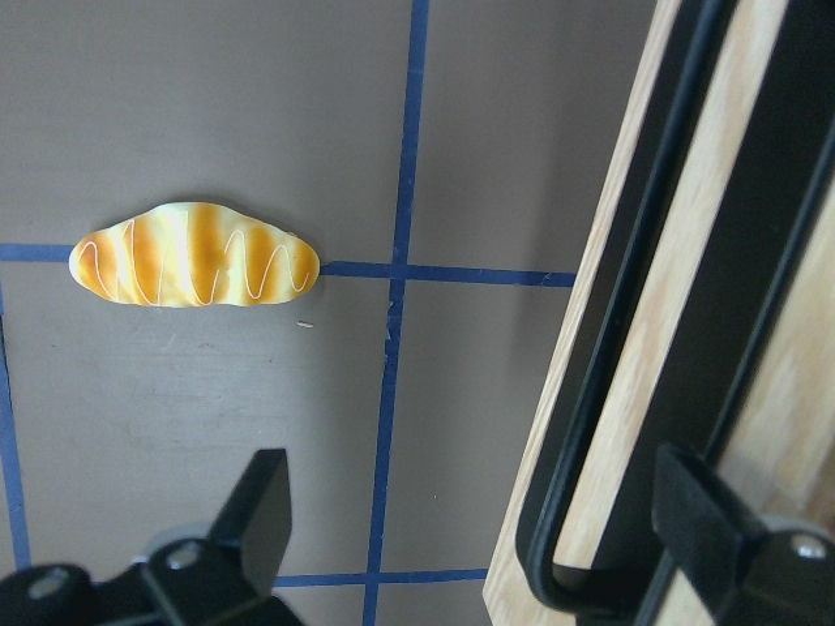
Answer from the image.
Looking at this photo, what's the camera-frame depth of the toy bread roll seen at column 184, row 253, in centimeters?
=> I'd estimate 31.9 cm.
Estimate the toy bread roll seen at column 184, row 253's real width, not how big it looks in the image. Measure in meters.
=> Looks like 0.055 m.
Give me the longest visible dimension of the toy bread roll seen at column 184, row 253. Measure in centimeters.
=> Around 12.7 cm, longest side.
